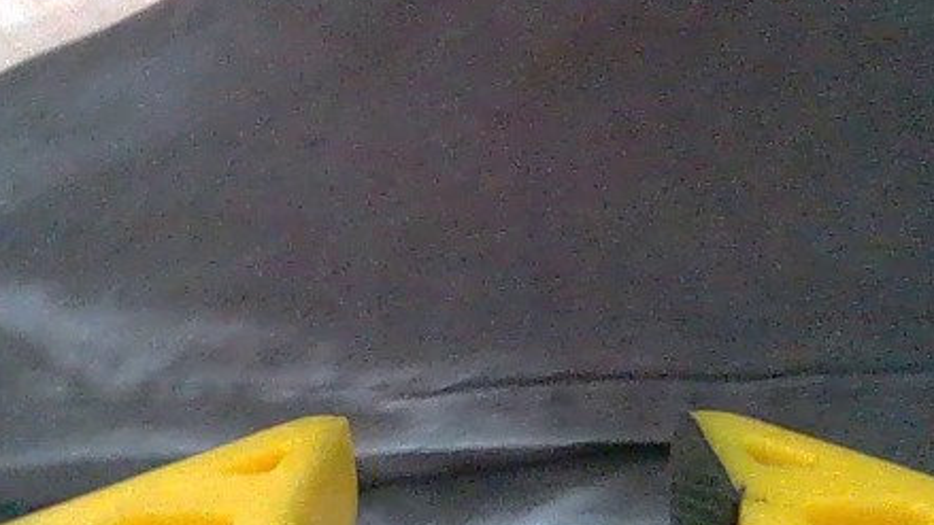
Estimate the distance from the fingertips to the fabric seen at column 679, row 164. Use centimetres. Just the number. -> 7.1
